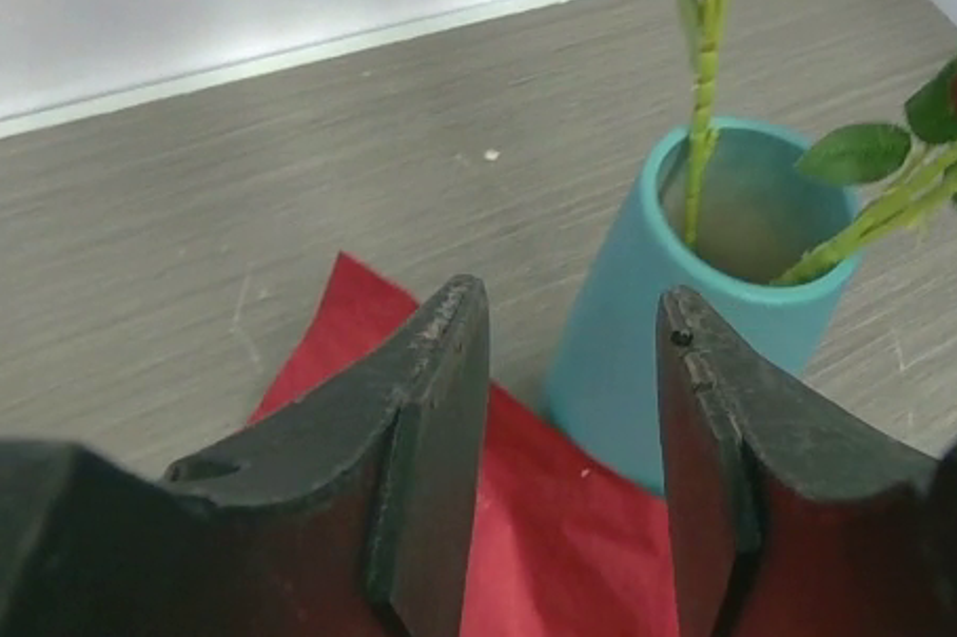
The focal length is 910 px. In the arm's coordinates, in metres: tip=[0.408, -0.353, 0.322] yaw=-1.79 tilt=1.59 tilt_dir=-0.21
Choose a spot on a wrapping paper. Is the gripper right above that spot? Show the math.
Wrapping paper: pixel (568, 625)
Spot straight below the gripper: below the image
Error right in the image ≈ 0.045 m
Error up in the image ≈ 0.024 m
Image right, in the arm's axes = (cos(yaw), sin(yaw)) = (cos(-1.79), sin(-1.79)) = (-0.217, -0.976)
Image up, in the arm's axes = (-sin(yaw), cos(yaw)) = (0.976, -0.217)
Move = error right · image right + error up · image up = 0.045 · (-0.217, -0.976) + 0.024 · (0.976, -0.217) = (0.014, -0.049) m
Target = tip + move = (0.408, -0.353) + (0.014, -0.049) = (0.422, -0.402) m
Length of the move = √(0.014² + (-0.049)²) = 0.051 m
Lined up (within 0.02 m)? 0.051 ≥ 0.02, so no
